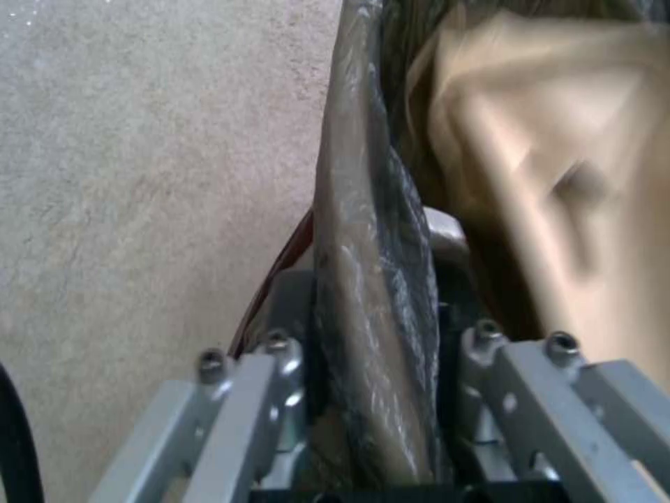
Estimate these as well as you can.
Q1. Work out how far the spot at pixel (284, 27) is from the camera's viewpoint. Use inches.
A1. 16.9

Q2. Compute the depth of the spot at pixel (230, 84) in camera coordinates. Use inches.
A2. 14.8

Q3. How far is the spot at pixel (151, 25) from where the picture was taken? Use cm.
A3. 37.3

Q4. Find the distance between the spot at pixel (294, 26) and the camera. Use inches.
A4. 17.1

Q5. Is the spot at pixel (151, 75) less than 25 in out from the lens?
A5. yep

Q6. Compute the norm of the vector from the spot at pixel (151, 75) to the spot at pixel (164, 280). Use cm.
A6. 16.9

